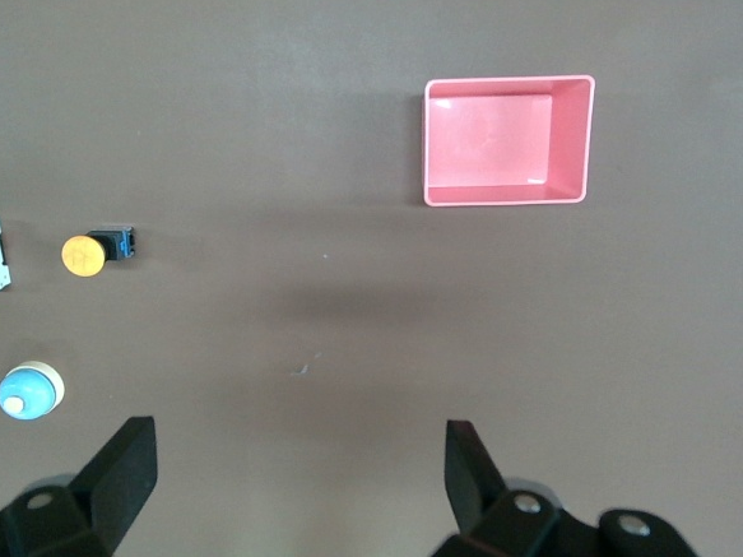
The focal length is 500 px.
Operator: Which word, right or left, makes 'the yellow cap at (84, 254) is not to the ___ of the gripper' false from the camera's view?
Robot: left
Operator: Suppose someone pokes the pink box at (506, 139) so it slides left in the picture; does it go toward the centre or away from the centre of the frame?
Robot: toward the centre
